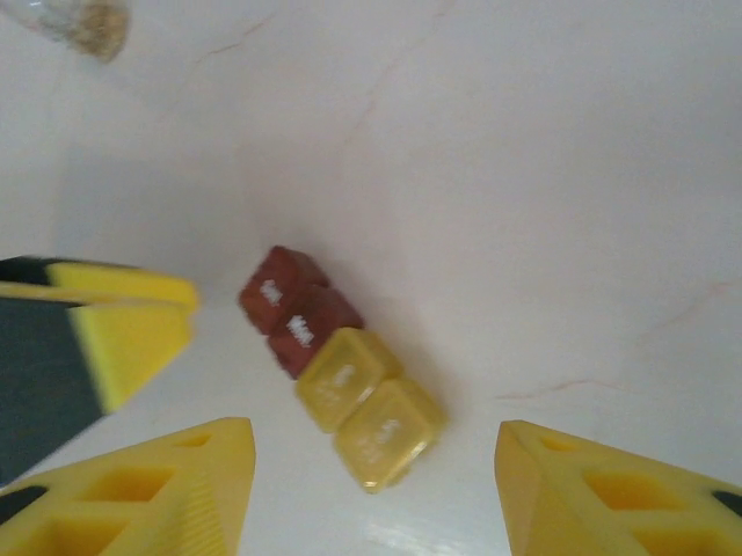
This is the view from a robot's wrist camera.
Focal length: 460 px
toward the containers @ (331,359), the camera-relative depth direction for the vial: closer
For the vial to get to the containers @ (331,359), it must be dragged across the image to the right.
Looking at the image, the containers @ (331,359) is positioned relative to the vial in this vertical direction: down.
